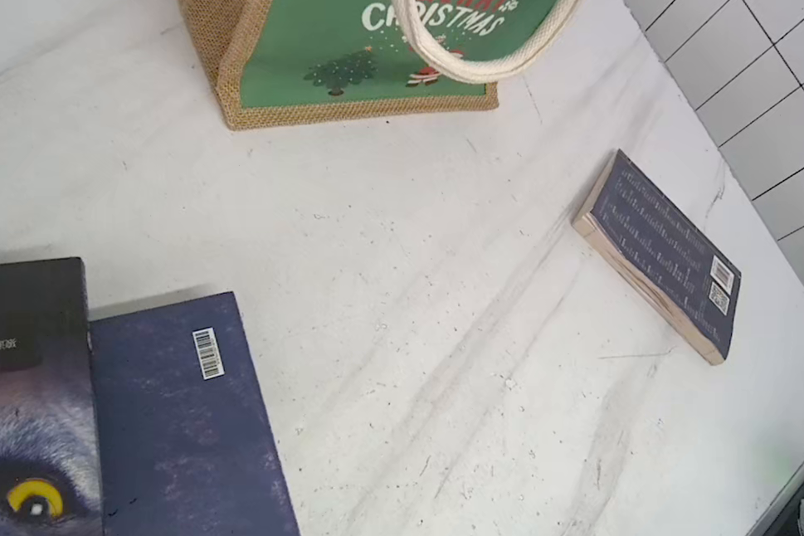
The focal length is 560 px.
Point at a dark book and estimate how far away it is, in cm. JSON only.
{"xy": [630, 221], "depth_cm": 52.8}
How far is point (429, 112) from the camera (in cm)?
48.4
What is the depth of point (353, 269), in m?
0.38
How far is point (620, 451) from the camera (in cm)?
43.0
